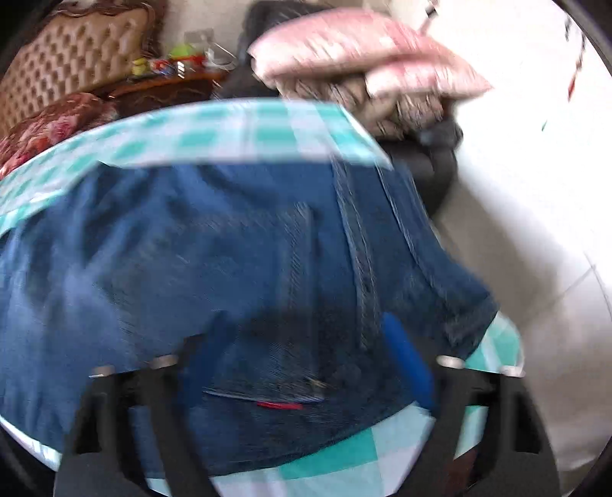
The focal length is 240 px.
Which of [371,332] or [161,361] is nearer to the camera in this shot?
[161,361]

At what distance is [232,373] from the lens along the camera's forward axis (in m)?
0.110

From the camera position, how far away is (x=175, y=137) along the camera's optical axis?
0.280m

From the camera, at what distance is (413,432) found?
108mm

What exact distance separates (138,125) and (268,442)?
49.4 cm

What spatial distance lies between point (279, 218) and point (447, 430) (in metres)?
0.146

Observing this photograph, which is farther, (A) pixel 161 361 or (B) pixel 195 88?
(B) pixel 195 88

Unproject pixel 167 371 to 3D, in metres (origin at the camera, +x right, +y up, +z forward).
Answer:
(-0.045, -0.038, 0.060)

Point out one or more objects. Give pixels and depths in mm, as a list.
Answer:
- jeans (191,248): 142 mm
- red tag (279,405): 105 mm

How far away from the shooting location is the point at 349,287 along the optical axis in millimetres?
140

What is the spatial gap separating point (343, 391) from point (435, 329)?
7.2cm

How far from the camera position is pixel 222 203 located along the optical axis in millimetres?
163

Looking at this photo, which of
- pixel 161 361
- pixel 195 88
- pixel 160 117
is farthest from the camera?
pixel 195 88

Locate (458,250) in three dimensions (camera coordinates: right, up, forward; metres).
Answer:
(0.624, 0.013, 0.834)

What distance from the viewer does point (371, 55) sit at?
18.05 inches

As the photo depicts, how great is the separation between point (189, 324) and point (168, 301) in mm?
21

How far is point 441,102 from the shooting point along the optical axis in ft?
2.223

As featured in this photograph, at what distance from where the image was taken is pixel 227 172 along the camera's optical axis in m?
0.182
